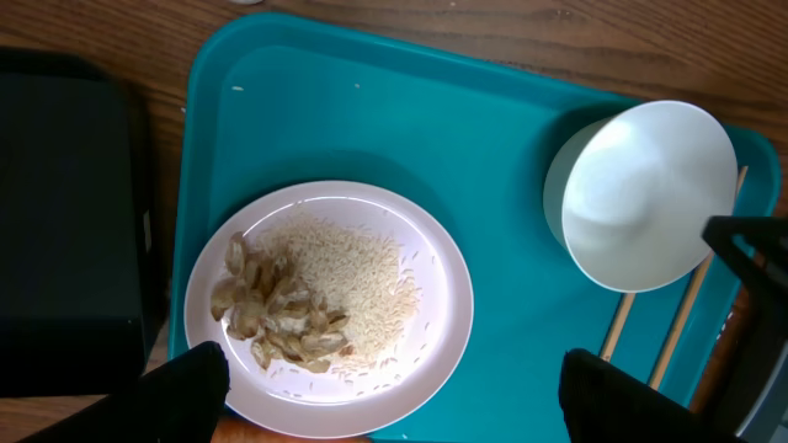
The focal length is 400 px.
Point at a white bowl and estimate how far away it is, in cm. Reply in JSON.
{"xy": [642, 180], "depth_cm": 28.3}
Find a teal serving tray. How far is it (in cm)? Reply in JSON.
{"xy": [326, 102], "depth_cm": 24.3}
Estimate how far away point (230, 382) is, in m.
0.269
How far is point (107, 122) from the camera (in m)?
0.227
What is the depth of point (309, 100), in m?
0.241
